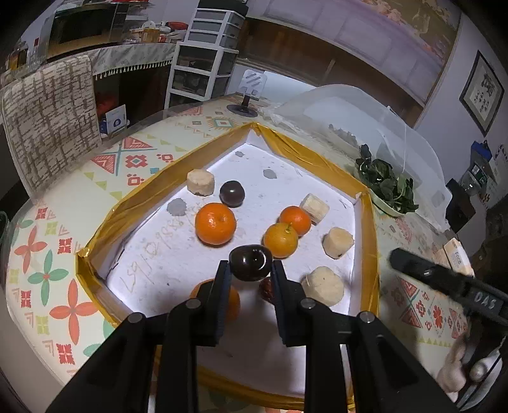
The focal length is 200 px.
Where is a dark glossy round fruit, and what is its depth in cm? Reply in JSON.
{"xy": [249, 261], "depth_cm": 10.8}
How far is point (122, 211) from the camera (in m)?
0.126
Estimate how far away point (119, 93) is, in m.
1.133
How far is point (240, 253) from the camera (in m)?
0.111
